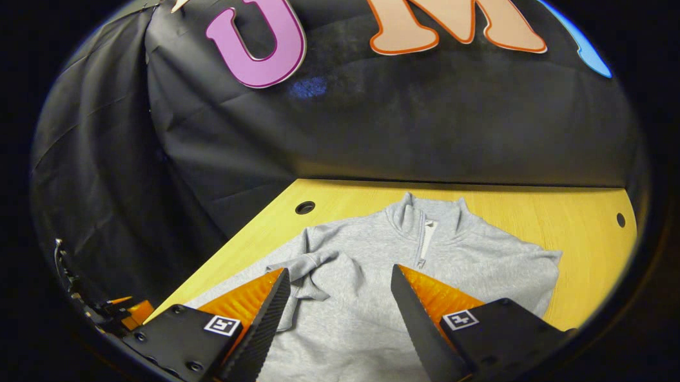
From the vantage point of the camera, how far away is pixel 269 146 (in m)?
0.564

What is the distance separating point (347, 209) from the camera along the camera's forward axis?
49.9 centimetres

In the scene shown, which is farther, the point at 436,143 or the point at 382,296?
the point at 436,143

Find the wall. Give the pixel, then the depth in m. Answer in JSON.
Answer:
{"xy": [321, 141], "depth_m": 0.494}

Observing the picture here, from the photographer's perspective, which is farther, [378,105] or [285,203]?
[285,203]

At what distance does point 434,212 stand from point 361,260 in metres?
0.181

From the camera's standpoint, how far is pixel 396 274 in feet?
0.453

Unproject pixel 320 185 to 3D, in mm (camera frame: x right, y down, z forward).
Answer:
(-61, -20, 627)

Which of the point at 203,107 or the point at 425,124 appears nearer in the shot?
the point at 425,124

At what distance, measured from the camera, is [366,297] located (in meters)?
0.267

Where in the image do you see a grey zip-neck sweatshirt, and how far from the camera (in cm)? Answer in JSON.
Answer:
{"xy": [479, 257], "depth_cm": 24.7}

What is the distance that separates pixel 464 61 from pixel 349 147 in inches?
13.39

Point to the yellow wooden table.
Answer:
(569, 205)

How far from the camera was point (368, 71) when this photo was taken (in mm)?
344

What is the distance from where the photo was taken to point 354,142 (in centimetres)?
46.6

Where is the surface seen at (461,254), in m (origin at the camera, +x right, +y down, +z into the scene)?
(0.192, 0.116, 0.272)

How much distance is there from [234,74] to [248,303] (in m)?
0.583

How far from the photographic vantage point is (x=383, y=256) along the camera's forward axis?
0.349 meters

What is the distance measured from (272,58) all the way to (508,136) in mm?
546

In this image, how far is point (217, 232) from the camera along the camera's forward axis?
768mm
